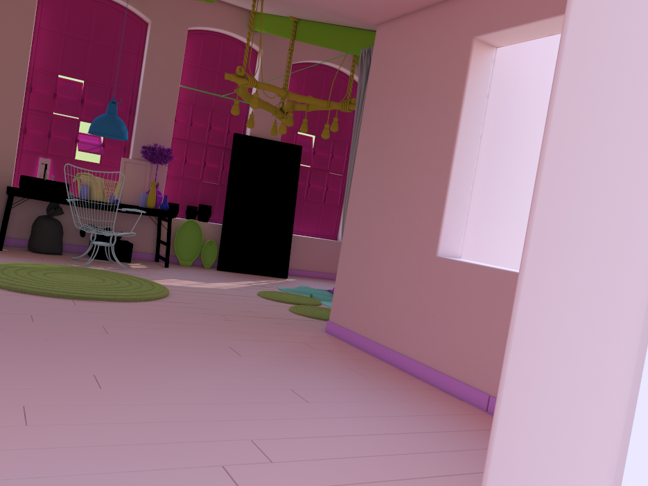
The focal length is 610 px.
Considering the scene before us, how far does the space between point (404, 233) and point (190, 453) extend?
2860 mm

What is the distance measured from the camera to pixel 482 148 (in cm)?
481

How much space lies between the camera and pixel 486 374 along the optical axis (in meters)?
4.01

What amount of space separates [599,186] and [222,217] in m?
9.54

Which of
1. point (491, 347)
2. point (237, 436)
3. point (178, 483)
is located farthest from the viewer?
point (491, 347)

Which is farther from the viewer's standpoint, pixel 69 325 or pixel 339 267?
pixel 339 267

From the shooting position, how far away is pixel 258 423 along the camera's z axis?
3091mm

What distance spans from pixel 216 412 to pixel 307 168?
7.98 meters

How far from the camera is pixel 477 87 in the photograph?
4.62 m

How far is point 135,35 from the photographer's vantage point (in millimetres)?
9240

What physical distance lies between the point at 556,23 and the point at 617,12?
11.3 feet

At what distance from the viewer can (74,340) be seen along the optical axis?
4.12m

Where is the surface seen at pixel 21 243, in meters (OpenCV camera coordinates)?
(-4.20, 0.01, 8.61)

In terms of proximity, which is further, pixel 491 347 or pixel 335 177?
pixel 335 177

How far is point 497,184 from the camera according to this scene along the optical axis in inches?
194

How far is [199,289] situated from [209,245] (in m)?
2.50

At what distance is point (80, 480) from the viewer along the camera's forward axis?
222 centimetres

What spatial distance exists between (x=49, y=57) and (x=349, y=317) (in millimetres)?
6129

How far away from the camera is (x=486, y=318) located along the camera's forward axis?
4.08m

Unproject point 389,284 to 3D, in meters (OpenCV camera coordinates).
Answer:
(0.55, 0.35, 5.08)

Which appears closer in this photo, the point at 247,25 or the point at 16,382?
the point at 16,382

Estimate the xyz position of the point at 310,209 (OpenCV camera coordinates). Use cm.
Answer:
(-25, -59, 1094)

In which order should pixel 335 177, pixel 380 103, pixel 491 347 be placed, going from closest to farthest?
pixel 491 347, pixel 380 103, pixel 335 177
